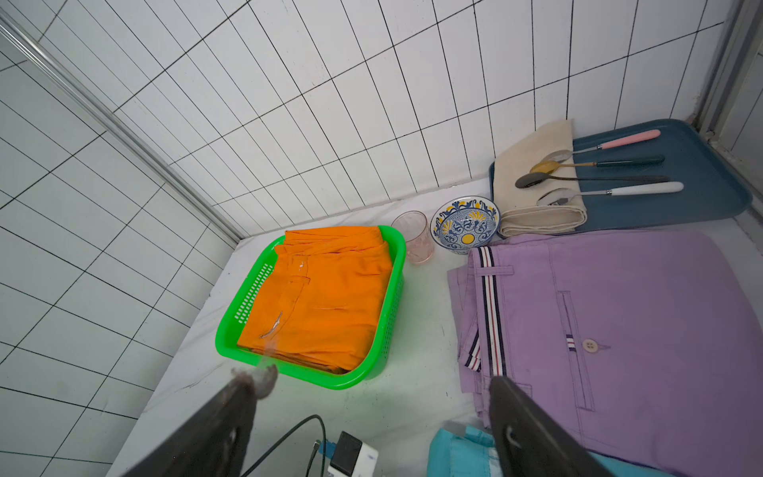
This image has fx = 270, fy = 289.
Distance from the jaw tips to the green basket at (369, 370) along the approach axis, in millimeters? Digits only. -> 179
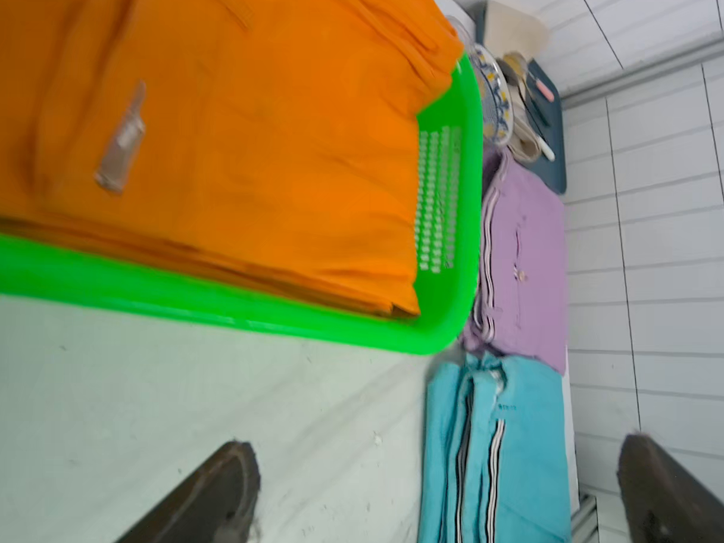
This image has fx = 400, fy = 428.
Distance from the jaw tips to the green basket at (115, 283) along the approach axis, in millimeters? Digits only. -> 65
